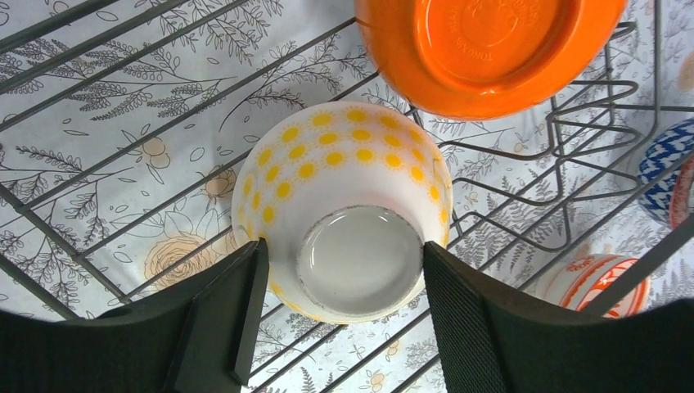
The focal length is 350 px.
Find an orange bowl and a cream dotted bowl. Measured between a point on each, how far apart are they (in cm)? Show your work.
Orange bowl: pixel (475, 57), depth ≈ 13.0 cm
Cream dotted bowl: pixel (343, 194), depth ≈ 13.4 cm
Difference across the image ≈ 7.1 cm
Depth difference = 13.4 - 13.0 = 0.4 cm
Distance = √(difference across the image² + depth difference²) = √(7.1² + 0.4²) = 7.1 cm
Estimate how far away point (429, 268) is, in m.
0.132
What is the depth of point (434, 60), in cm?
13.2
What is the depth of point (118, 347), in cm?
5.2
